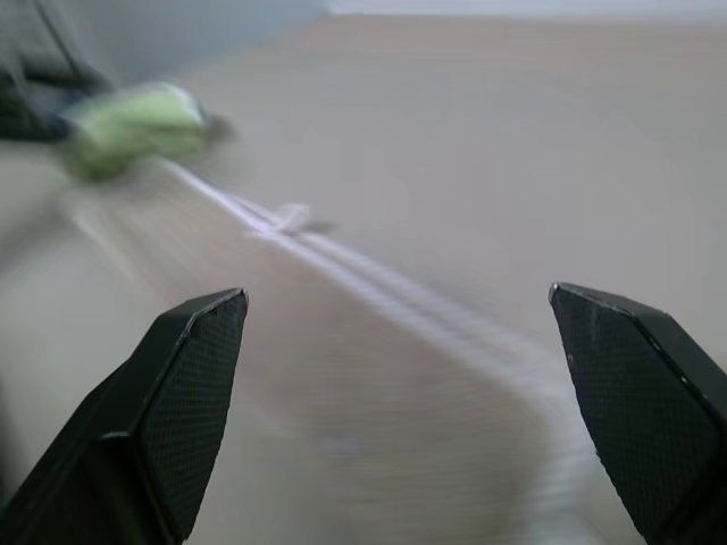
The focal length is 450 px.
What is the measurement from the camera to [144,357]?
67mm

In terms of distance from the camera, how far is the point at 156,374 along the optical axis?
63mm

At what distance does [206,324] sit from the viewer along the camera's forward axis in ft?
0.261

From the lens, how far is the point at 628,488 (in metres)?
0.074

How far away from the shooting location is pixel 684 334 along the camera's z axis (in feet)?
0.229

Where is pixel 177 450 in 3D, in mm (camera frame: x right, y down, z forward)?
(-27, 27, 66)

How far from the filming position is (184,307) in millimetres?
81

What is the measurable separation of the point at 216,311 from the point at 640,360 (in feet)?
0.240

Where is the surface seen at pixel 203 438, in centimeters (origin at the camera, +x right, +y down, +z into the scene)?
(-2.7, 2.9, 7.6)

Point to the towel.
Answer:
(342, 375)

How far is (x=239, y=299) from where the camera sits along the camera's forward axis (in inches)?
3.94

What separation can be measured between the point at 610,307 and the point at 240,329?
75 mm

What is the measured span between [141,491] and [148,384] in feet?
0.046

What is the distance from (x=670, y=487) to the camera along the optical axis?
6.4 centimetres
